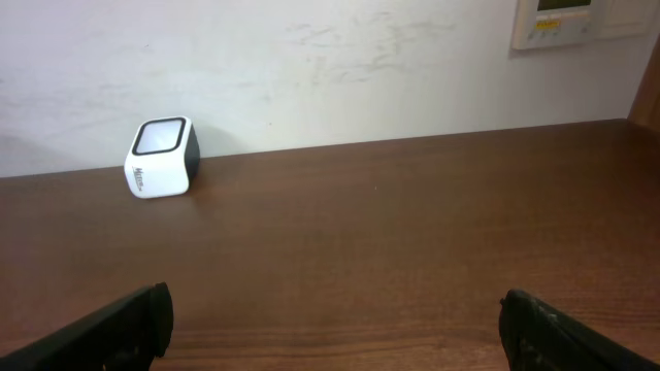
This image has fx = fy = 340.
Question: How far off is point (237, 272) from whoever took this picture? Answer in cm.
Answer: Estimated at 35.7 cm.

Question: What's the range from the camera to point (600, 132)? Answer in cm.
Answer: Somewhere near 57.2 cm.

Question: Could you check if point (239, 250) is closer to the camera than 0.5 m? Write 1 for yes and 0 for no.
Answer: 1

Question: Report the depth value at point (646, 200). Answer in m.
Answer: It's 0.398 m away.

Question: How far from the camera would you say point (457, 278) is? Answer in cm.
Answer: Maybe 31.9 cm.

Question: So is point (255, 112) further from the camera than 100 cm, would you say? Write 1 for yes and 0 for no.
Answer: 0

